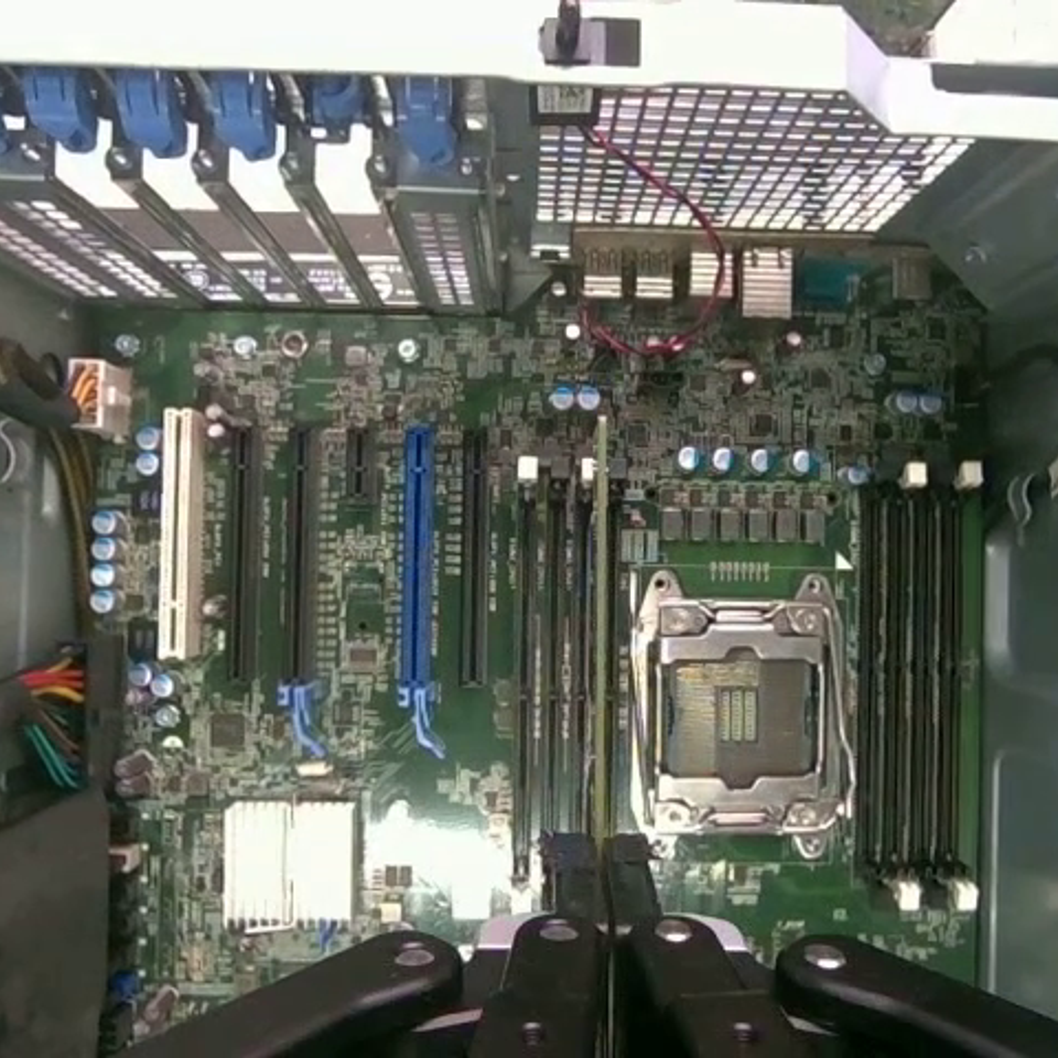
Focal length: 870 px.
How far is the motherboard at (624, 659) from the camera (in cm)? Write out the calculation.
True span ≈ 30.3 cm
Edge pixels: (130, 672), (976, 651)
Apparent span = √((976 - 130)² + (672 - 651)²) = 846 px
Depth = focal length × true span / apparent span = 870 × 30.3 / 846 = 31.2 cm
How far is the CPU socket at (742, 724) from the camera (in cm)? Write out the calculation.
True span ≈ 8.3 cm
Edge pixels: (740, 832), (745, 601)
Apparent span = √((745 - 740)² + (832 - 601)²) = 231 px
Depth = focal length × true span / apparent span = 870 × 8.3 / 231 = 31.3 cm
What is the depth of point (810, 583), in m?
0.317
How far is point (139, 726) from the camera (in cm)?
30.7
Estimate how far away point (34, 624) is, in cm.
28.3
